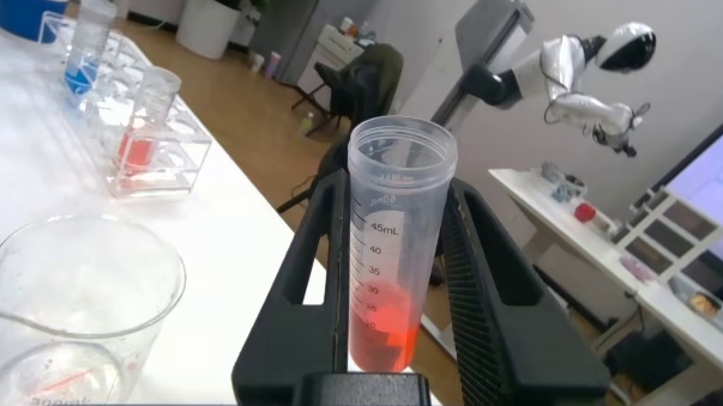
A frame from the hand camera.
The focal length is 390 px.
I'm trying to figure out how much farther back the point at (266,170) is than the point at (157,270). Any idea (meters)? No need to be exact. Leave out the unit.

1.8

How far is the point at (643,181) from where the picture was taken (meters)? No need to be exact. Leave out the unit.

2.4

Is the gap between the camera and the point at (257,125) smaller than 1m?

No.

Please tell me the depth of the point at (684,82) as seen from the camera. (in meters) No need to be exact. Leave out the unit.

2.2

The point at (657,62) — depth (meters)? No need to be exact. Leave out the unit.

2.3

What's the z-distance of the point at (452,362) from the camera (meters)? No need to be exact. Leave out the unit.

1.6

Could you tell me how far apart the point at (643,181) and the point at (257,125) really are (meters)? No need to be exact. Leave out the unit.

2.4

